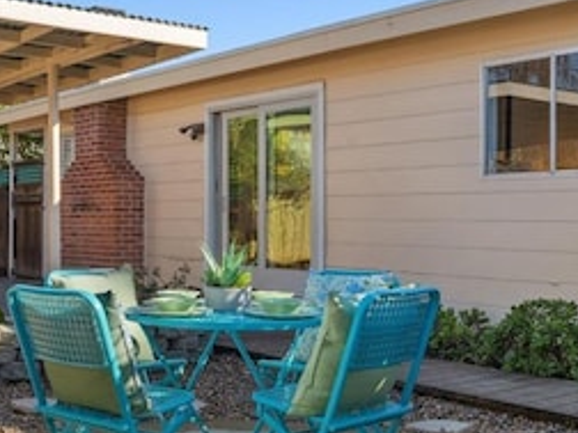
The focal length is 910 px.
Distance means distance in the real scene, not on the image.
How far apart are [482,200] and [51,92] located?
3793 millimetres

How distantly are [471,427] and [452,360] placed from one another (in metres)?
1.87

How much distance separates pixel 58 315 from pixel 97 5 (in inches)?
189

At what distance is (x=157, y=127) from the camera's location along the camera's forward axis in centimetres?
1002

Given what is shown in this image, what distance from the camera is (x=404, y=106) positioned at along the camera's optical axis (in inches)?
297

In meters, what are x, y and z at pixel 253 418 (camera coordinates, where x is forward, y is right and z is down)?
(5.01, -0.20, 1.13)

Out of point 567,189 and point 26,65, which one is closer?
point 567,189

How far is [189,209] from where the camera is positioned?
946cm

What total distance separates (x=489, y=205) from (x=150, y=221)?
14.1ft

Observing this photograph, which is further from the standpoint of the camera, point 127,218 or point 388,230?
point 127,218

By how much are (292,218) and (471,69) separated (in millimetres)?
2209

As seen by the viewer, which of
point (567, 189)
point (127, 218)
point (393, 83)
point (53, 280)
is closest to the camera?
point (53, 280)

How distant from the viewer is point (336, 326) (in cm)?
295

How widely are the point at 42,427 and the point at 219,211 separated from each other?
468 centimetres

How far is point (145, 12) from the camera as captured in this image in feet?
24.4

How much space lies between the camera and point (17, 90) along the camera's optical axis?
9576 millimetres

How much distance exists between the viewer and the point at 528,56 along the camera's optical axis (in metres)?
6.76

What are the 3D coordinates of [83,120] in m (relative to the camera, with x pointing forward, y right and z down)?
(10.70, -2.44, -1.15)

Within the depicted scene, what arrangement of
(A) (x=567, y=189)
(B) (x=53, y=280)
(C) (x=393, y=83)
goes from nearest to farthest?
1. (B) (x=53, y=280)
2. (A) (x=567, y=189)
3. (C) (x=393, y=83)

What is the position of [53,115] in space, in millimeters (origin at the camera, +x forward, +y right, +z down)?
(7856, -2061, -889)

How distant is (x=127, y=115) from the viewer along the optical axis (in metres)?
10.5

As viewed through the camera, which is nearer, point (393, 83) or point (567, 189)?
point (567, 189)

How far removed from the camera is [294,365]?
13.3 feet
